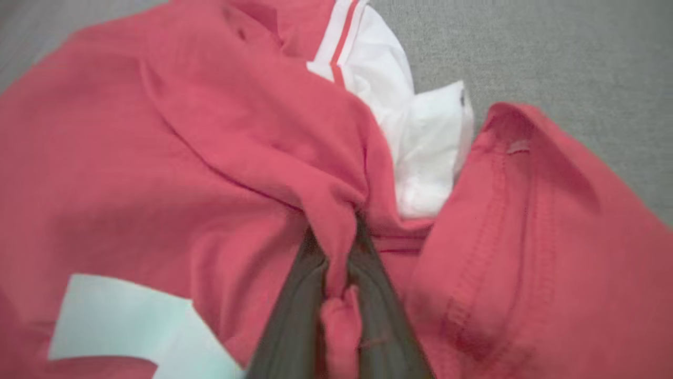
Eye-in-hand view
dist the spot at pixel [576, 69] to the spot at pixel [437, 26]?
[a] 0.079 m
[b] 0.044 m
[a]

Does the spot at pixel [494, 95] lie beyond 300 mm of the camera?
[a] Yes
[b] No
[b]

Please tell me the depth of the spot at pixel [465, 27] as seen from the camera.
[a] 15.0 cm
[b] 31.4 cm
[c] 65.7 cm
[a]

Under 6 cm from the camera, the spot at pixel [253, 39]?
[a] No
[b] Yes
[a]

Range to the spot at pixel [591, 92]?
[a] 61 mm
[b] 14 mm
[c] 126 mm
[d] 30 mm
[c]

